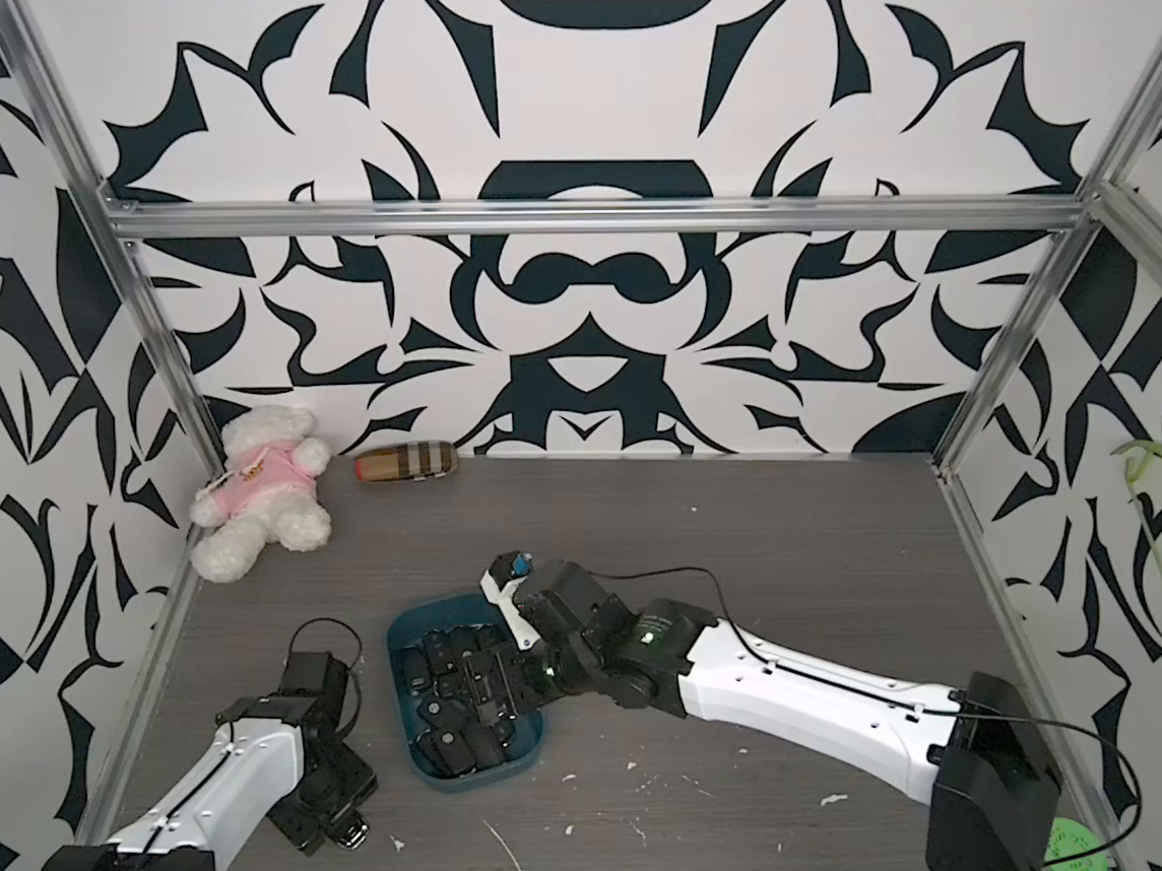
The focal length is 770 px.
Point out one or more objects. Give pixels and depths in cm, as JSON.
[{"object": "black car key", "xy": [466, 689], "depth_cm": 70.8}, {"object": "black car key box front", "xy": [440, 751], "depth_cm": 89.1}, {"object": "black car key", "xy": [488, 742], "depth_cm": 90.7}, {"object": "teal plastic storage box", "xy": [413, 618], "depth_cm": 96.7}, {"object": "black car key right side", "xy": [512, 698], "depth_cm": 69.9}, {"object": "black car key", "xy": [417, 670], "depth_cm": 96.2}]
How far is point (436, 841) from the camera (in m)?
0.86
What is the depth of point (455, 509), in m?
1.20
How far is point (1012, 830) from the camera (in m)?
0.46
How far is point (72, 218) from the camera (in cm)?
91.0
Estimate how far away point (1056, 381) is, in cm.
101.0
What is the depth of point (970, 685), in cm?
48.9
